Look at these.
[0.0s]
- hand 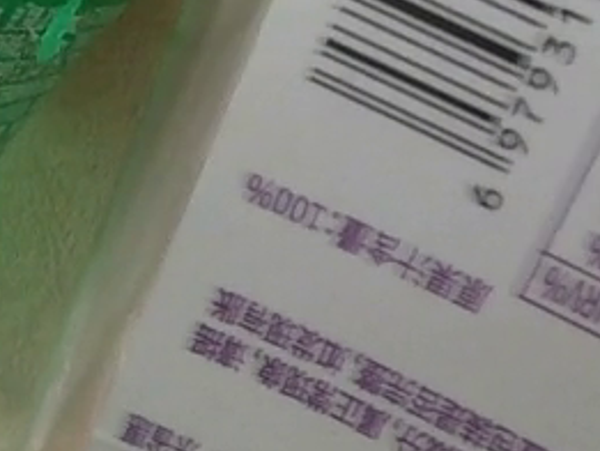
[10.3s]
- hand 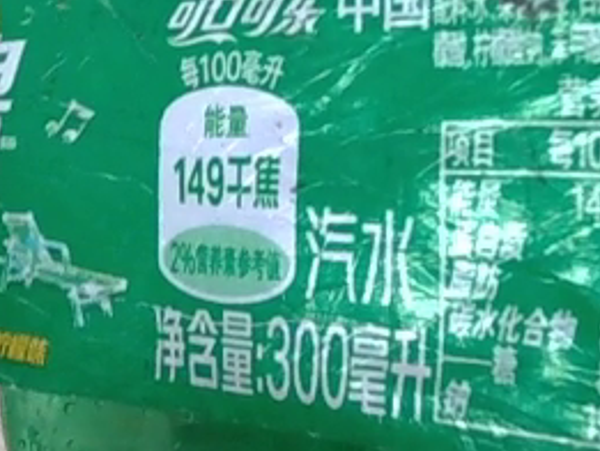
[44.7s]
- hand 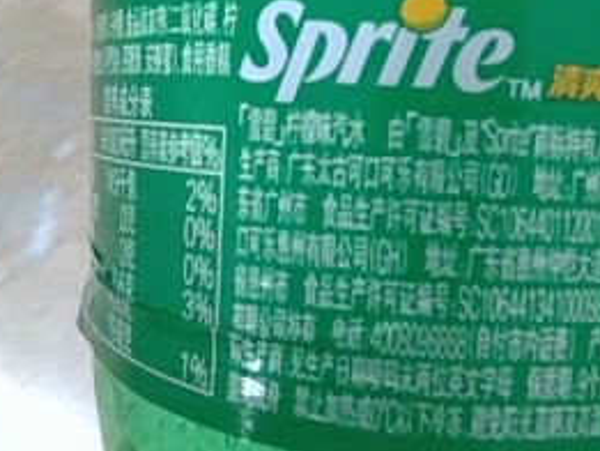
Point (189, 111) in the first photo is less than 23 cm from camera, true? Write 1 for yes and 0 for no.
1

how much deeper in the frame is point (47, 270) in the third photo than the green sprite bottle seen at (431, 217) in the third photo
8.5 cm

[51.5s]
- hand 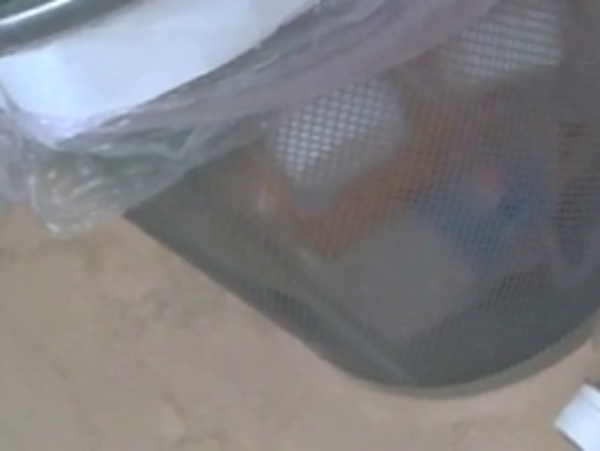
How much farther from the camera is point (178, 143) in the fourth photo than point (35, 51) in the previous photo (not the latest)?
10.0 cm

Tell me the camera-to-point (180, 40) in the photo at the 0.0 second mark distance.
9.8 cm

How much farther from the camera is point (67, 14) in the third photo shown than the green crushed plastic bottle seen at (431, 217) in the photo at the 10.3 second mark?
8.0 cm

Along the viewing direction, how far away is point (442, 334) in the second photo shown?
5.4 cm

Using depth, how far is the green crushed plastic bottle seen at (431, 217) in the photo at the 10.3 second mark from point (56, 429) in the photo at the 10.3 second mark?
3.2 cm

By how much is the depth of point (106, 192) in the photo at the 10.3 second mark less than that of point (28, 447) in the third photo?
8.2 cm

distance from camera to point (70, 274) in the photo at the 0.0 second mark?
10.7 cm

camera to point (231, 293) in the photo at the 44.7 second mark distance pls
6.1 cm

